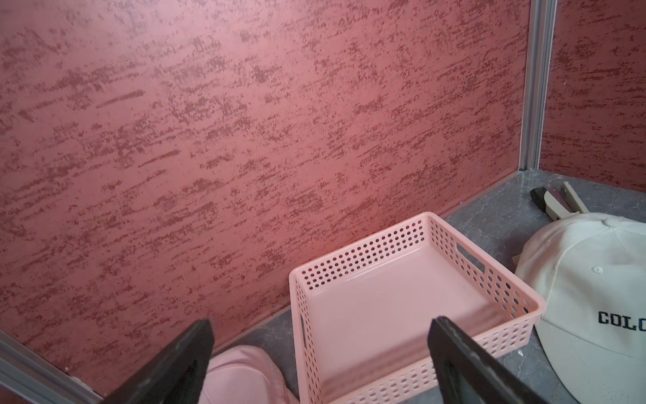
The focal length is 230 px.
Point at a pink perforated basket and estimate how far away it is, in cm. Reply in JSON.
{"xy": [368, 295], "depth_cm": 47.4}
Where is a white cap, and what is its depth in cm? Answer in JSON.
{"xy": [582, 263], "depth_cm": 29.5}
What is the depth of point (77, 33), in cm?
28.9
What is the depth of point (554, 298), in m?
0.327
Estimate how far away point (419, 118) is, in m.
0.511
